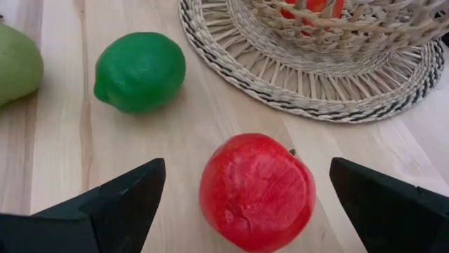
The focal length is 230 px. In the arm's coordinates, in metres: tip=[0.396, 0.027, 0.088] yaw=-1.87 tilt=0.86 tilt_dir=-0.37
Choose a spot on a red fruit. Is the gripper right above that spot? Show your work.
Red fruit: pixel (257, 197)
Going straight down, the gripper lands at: (240, 179)
Offset right in the image ≈ 0.010 m
Offset up in the image ≈ -0.009 m
Image right, in the arm's axes = (cos(yaw), sin(yaw)) = (cos(-1.87), sin(-1.87)) = (-0.295, -0.956)
Image up, in the arm's axes = (-sin(yaw), cos(yaw)) = (0.956, -0.295)
Move = offset right · image right + offset up · image up = 0.010 · (-0.295, -0.956) + (-0.009) · (0.956, -0.295) = (-0.012, -0.007) m
New position = tip + move = (0.396, 0.027) + (-0.012, -0.007) = (0.384, 0.020) m
Length of the move = √((-0.012)² + (-0.007)²) = 0.014 m
Lined up (within 0.02 m)? 0.014 < 0.02, so yes
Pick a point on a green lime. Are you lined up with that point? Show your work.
Green lime: pixel (141, 63)
Going straight down, the gripper lands at: (240, 179)
Offset right in the image ≈ -0.077 m
Offset up in the image ≈ 0.099 m
Image right, in the arm's axes = (cos(yaw), sin(yaw)) = (cos(-1.87), sin(-1.87)) = (-0.295, -0.956)
Image up, in the arm's axes = (-sin(yaw), cos(yaw)) = (0.956, -0.295)
Move = offset right · image right + offset up · image up = -0.077 · (-0.295, -0.956) + 0.099 · (0.956, -0.295) = (0.117, 0.044) m
New position = tip + move = (0.396, 0.027) + (0.117, 0.044) = (0.513, 0.071) m
Length of the move = √(0.117² + 0.044²) = 0.125 m
Lined up (within 0.02 m)? 0.125 ≥ 0.02, so no
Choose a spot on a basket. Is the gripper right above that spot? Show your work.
Basket: pixel (381, 25)
Going straight down, the gripper lands at: (240, 179)
Offset right in the image ≈ 0.122 m
Offset up in the image ≈ 0.131 m
Image right, in the arm's axes = (cos(yaw), sin(yaw)) = (cos(-1.87), sin(-1.87)) = (-0.295, -0.956)
Image up, in the arm's axes = (-sin(yaw), cos(yaw)) = (0.956, -0.295)
Move = offset right · image right + offset up · image up = 0.122 · (-0.295, -0.956) + 0.131 · (0.956, -0.295) = (0.089, -0.155) m
New position = tip + move = (0.396, 0.027) + (0.089, -0.155) = (0.485, -0.128) m
Length of the move = √(0.089² + (-0.155)²) = 0.179 m
Lined up (within 0.02 m)? 0.179 ≥ 0.02, so no
